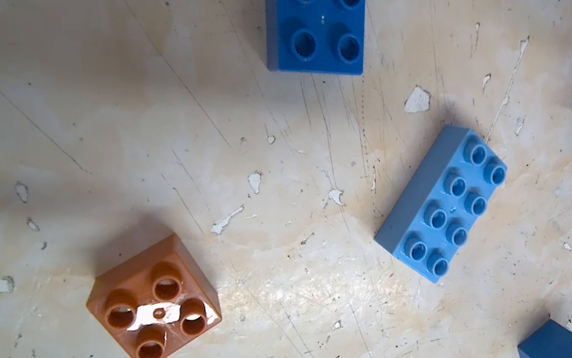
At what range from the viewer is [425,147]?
18.0 centimetres

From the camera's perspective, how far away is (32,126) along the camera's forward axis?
144 mm

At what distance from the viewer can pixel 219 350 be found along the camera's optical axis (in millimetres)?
175

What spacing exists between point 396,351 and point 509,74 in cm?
14.8

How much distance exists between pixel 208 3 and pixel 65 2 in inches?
1.62

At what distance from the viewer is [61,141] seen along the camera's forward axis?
0.147 metres

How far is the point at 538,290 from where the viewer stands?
22.0 centimetres

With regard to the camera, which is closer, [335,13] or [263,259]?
[335,13]

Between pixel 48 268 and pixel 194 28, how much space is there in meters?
0.093

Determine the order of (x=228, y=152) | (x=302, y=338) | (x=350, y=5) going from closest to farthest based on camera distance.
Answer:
(x=350, y=5) → (x=228, y=152) → (x=302, y=338)

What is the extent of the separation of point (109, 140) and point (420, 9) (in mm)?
129

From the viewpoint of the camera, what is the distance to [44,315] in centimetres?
15.6

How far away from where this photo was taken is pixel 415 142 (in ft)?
0.585

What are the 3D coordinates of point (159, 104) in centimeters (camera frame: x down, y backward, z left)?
(-2.3, -15.1, 4.2)

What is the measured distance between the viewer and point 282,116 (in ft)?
0.531

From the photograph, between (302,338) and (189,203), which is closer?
(189,203)

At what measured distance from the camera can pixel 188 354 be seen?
0.171 m

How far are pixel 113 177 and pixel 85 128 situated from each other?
0.017 metres

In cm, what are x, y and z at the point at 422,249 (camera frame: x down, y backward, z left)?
(2.9, -16.4, -6.1)

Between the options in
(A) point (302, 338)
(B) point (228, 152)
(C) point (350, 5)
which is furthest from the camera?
(A) point (302, 338)

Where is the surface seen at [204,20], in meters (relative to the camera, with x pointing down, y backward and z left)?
(-0.050, -0.150, 0.026)

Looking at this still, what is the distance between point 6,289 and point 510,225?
227mm

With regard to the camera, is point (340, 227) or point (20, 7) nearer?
point (20, 7)
